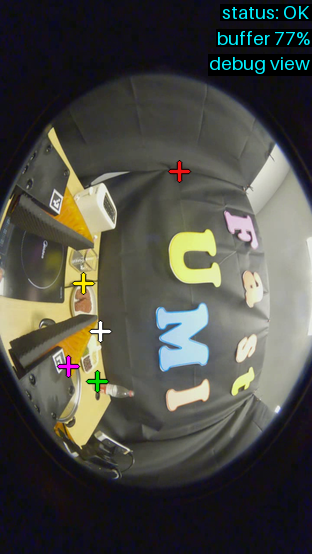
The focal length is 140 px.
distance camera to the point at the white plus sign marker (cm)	69.2
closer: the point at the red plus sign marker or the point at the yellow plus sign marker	point at the yellow plus sign marker
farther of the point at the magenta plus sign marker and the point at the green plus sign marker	point at the green plus sign marker
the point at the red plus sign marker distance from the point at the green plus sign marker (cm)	147.0
